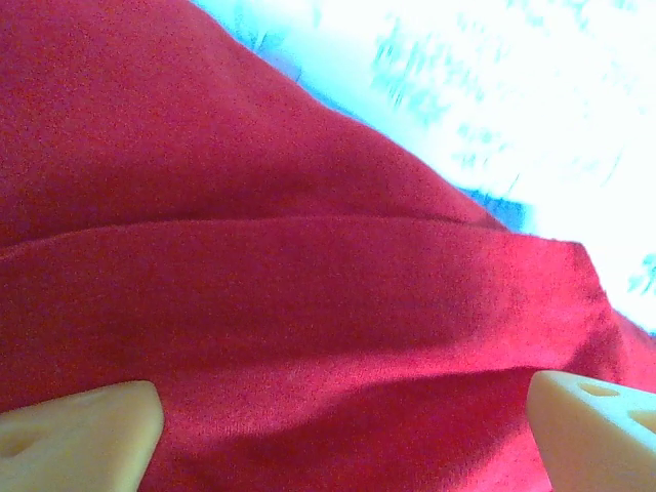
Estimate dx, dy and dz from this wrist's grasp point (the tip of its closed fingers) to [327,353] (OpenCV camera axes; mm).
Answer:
(-3, -8, 6)

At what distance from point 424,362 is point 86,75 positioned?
0.11 m

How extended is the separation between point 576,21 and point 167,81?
0.504 feet

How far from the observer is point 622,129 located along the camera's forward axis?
0.554ft

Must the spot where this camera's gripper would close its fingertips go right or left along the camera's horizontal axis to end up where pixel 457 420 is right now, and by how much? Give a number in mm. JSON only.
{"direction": "right", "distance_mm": 35}

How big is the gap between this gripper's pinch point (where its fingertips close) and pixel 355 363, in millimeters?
11

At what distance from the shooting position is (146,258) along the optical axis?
86mm

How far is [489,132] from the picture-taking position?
0.450ft

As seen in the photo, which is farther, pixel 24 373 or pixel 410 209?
pixel 410 209

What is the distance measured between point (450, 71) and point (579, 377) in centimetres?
9.6

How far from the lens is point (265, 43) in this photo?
103 mm

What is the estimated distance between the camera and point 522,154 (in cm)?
14.5

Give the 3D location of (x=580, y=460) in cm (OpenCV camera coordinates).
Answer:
(4.7, 4.0, 7.4)

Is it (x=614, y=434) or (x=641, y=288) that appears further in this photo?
(x=641, y=288)

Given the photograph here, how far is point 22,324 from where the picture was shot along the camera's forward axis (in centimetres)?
7.7

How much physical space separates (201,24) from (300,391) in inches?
3.56

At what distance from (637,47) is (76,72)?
208mm

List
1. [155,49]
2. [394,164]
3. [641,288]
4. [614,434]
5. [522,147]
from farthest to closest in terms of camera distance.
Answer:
[641,288], [522,147], [394,164], [155,49], [614,434]

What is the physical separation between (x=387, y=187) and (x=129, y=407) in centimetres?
8.2

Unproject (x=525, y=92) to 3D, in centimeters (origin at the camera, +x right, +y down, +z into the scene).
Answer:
(7.0, -5.6, 14.3)

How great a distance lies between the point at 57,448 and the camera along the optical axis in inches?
2.51

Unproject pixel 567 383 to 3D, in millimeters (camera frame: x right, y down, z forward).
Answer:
(49, 28, 81)

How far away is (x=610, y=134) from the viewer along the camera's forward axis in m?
0.17

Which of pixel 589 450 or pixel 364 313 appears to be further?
pixel 364 313

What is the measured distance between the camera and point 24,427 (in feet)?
0.23

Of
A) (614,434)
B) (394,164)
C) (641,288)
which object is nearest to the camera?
(614,434)

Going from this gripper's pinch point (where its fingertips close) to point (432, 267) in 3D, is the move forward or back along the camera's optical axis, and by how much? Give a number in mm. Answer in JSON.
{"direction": "forward", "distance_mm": 22}
